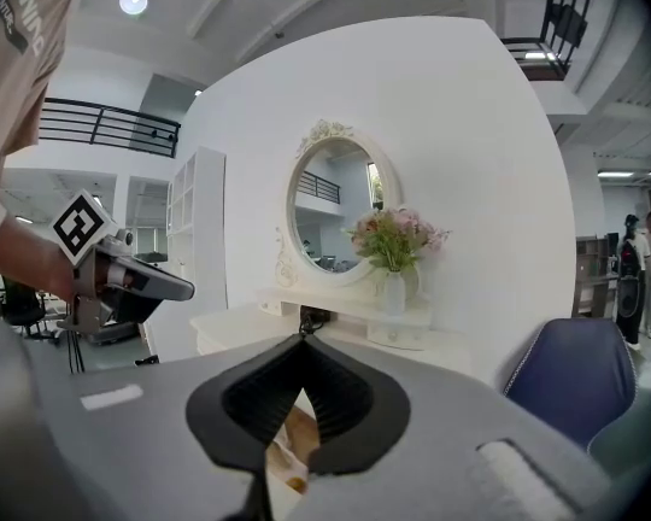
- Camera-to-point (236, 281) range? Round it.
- 1.19 m
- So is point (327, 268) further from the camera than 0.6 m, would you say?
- yes
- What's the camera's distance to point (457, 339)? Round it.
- 0.48 m
